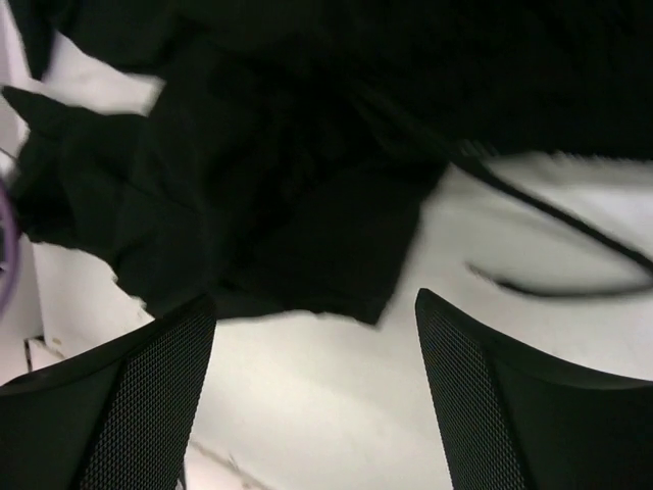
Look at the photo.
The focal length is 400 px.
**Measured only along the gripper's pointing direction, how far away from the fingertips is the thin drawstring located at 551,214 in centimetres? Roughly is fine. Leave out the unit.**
5

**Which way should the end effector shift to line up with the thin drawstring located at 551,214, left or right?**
right

